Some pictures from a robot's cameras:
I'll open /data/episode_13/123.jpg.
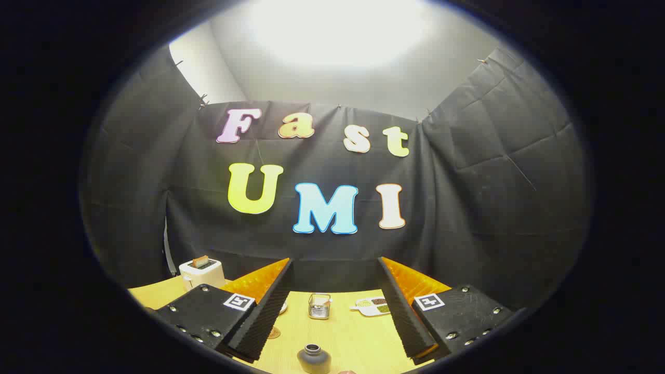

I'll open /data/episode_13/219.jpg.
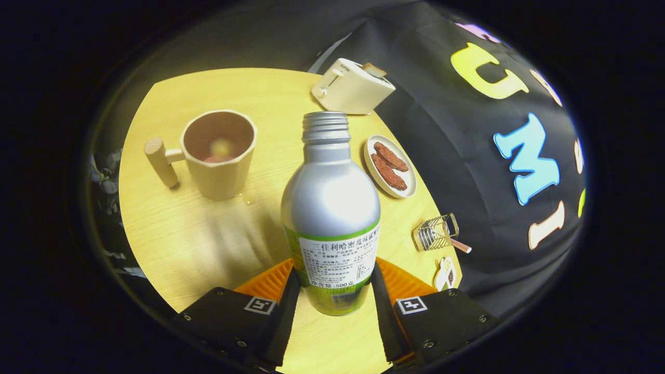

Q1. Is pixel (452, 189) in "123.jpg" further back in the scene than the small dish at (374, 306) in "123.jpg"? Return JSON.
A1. {"estimate": true}

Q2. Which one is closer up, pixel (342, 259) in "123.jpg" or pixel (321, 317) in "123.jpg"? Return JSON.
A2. {"estimate": "pixel (321, 317) in \"123.jpg\""}

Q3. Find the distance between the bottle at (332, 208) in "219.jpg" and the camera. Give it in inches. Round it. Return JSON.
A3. {"estimate_in": 3}

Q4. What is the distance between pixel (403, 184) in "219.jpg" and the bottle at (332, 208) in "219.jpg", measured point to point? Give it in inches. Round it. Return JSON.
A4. {"estimate_in": 14}

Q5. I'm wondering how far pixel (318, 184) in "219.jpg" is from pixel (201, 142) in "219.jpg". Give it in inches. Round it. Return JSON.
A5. {"estimate_in": 8}

